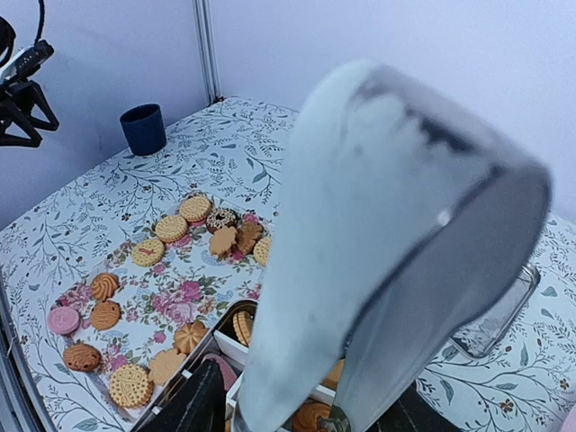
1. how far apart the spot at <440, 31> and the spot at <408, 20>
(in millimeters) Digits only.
61
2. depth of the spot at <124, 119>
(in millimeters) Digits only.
565
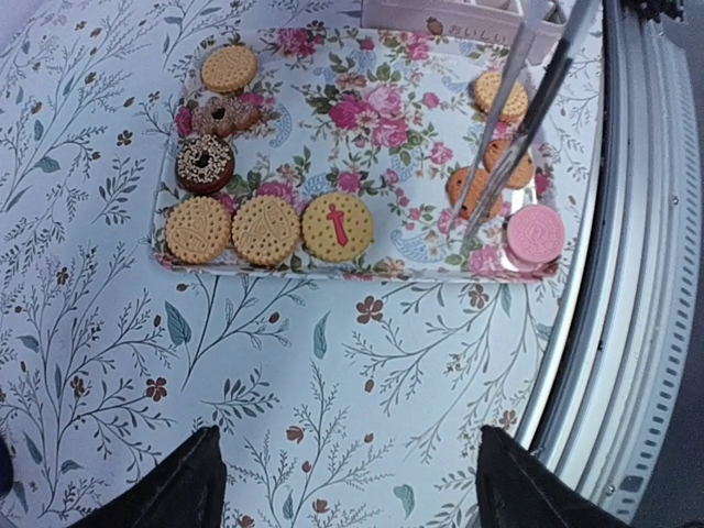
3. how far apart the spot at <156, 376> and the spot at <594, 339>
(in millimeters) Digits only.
333
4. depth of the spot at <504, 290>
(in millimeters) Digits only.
255
